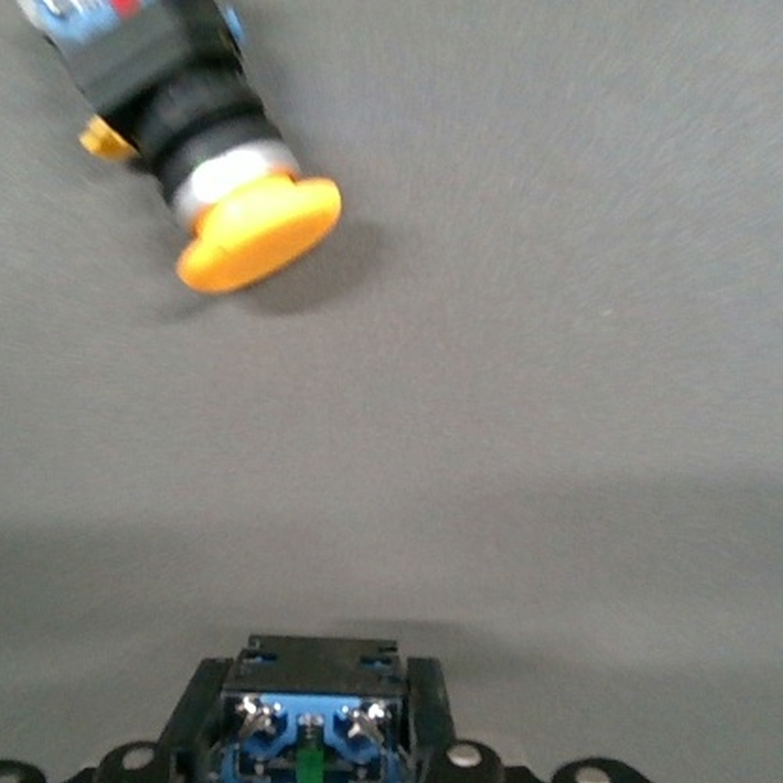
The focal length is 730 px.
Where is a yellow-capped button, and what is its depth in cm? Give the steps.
Position in the image: (264, 224)
Edges: (179, 276), (334, 183)
Size in pixels = sqrt((334 - 179)^2 + (276 - 183)^2) = 181 px
Actual size ≈ 3.7 cm
Distance from the camera = focal length * actual size / size in pixels = 730 * 3.7 / 181 = 14.9 cm
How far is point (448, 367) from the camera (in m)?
0.18
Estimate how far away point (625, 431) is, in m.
0.18
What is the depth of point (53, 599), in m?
0.19
